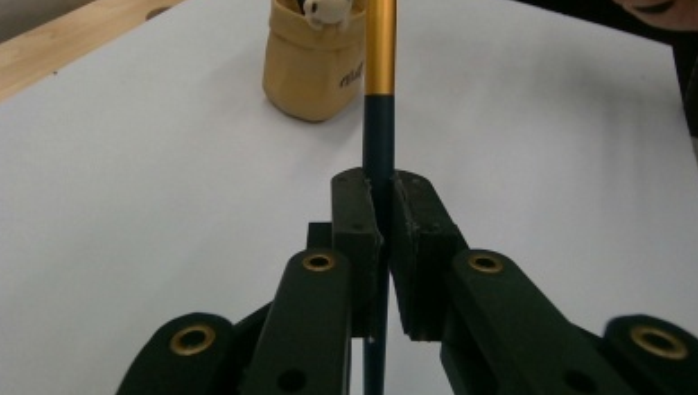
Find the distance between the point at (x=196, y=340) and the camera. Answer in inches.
2.4 inches
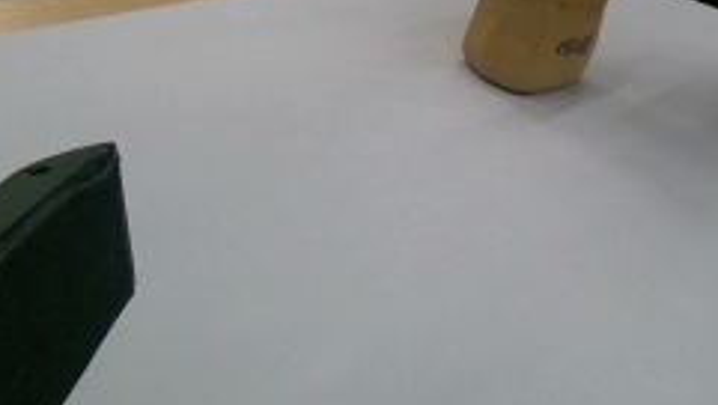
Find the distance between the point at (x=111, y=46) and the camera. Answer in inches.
14.4 inches
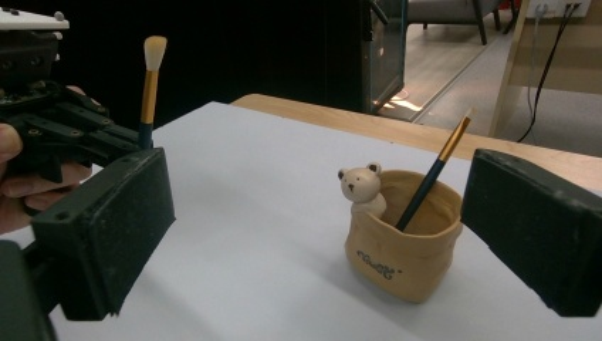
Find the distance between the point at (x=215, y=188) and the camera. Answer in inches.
15.6 inches
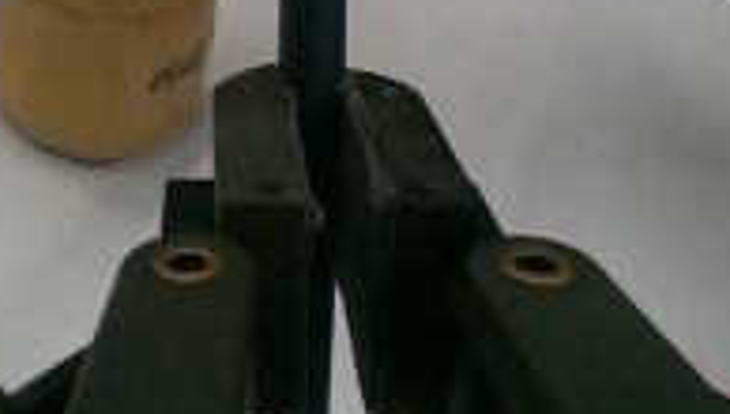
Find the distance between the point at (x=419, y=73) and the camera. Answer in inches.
14.5 inches
